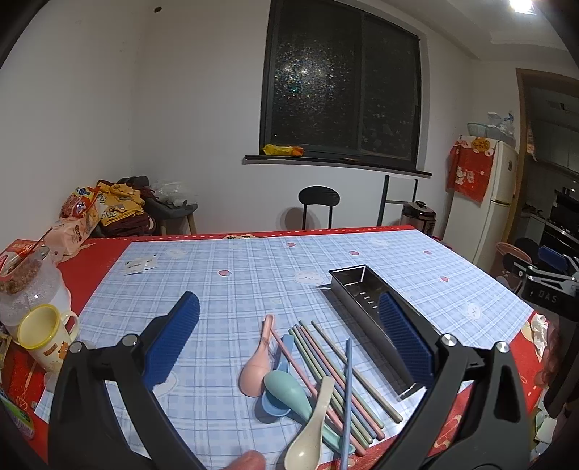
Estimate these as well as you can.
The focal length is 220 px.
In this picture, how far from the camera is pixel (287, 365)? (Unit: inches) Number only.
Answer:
10.2
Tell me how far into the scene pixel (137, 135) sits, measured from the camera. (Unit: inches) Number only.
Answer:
40.7
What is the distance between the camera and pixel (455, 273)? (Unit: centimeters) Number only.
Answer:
50.4
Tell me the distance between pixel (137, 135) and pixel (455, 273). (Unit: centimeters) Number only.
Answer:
165.8
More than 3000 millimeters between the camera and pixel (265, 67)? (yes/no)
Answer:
no
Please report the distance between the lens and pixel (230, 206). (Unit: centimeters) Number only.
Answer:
136.4
